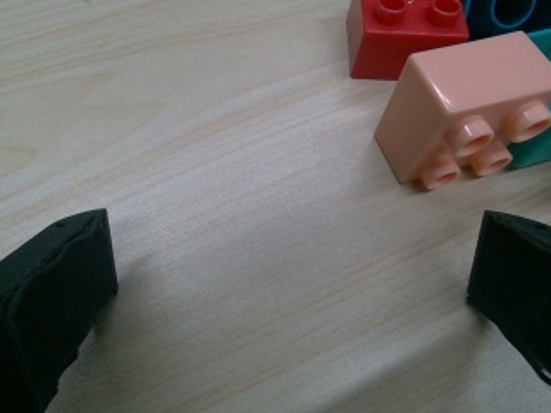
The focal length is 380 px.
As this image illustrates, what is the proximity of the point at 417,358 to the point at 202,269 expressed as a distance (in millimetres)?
58

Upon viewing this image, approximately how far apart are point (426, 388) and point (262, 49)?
0.118 m

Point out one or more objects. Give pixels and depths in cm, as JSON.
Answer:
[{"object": "red brick", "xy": [400, 33], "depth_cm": 11.5}, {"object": "pink brick", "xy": [470, 104], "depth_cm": 8.5}]

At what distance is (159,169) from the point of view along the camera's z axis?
11.2 centimetres

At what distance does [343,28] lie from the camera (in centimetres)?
14.3

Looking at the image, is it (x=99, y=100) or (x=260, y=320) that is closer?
(x=260, y=320)

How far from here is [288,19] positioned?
0.472 feet

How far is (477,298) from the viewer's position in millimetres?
92

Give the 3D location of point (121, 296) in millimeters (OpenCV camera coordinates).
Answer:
(-40, 24, 96)

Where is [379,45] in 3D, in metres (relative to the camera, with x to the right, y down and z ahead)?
(0.033, -0.050, 0.118)

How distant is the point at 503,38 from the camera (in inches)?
3.71

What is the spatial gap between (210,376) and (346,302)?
3.8 cm

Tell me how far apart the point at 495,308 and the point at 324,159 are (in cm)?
5.9

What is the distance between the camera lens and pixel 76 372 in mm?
87

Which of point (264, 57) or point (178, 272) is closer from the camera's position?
point (178, 272)

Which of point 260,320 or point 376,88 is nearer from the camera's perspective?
point 260,320

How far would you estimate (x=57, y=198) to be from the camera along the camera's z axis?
0.351 ft

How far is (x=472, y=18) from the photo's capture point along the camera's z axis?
4.86 inches
